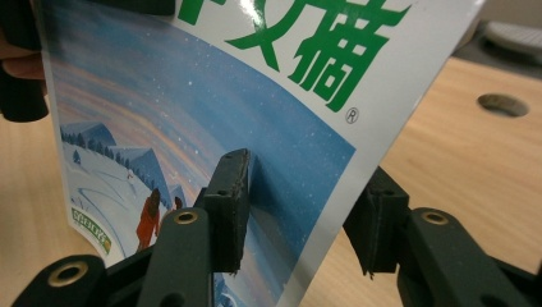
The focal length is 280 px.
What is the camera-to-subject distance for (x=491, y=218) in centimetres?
21.8

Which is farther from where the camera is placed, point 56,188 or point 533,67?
point 533,67

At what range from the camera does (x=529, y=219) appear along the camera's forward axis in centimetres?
21.5

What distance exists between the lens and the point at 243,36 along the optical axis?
0.109m

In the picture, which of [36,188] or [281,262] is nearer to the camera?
[281,262]

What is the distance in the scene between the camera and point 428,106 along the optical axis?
33.1 cm

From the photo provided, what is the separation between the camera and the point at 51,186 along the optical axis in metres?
0.287

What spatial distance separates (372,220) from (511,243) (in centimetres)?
20.7

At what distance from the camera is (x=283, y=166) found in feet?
0.347

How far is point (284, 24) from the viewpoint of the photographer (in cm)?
9.7

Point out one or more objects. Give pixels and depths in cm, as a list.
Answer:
- cover (192,115): 13.6 cm

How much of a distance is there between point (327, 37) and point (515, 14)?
1503mm

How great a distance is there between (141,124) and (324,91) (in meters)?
0.113

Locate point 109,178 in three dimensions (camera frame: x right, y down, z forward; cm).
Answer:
(-10.9, 1.7, 18.8)

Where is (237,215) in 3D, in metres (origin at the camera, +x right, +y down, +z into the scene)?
(-0.009, 0.016, 0.073)

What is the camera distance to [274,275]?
11.5cm

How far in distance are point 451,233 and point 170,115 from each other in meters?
0.130

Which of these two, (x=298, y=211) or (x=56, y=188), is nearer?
(x=298, y=211)
